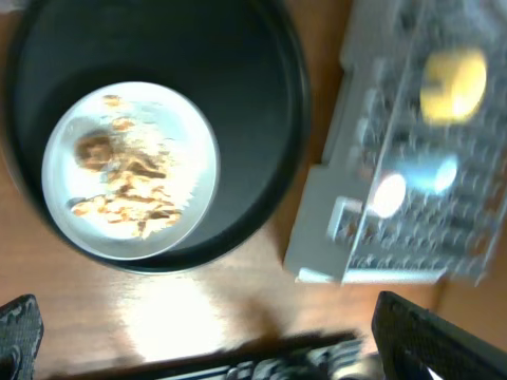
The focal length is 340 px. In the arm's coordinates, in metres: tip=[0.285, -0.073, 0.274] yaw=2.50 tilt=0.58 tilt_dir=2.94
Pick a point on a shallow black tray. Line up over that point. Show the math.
Shallow black tray: at (212, 48)
Where the gripper would land: (64, 170)
Error right in the picture ≈ 0.169 m
Error up in the picture ≈ 0.129 m
Picture right, in the arm's axes = (cos(yaw), sin(yaw)) = (cos(2.50), sin(2.50)) = (-0.801, 0.598)
Picture up, in the arm's axes = (-sin(yaw), cos(yaw)) = (-0.598, -0.801)
Move = error right · picture right + error up · picture up = 0.169 · (-0.801, 0.598) + 0.129 · (-0.598, -0.801) = (-0.213, -0.002) m
Goal = tip + move = (0.285, -0.073) + (-0.213, -0.002) = (0.072, -0.075) m
Distance to move = √((-0.213)² + (-0.002)²) = 0.213 m
Lined up already (within 0.02 m)? 0.213 ≥ 0.02, so no
